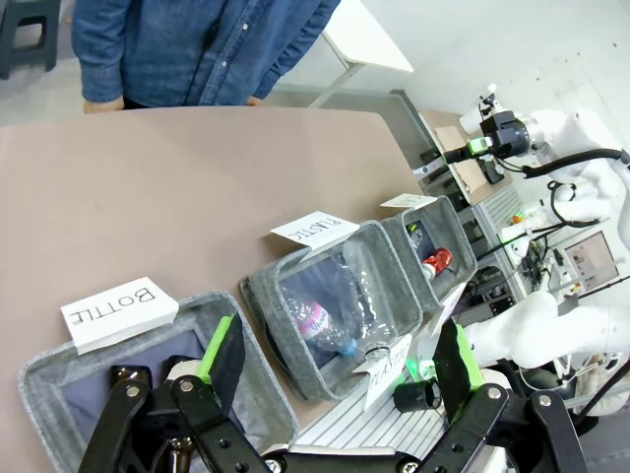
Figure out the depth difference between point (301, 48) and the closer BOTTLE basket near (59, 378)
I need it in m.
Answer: 0.390
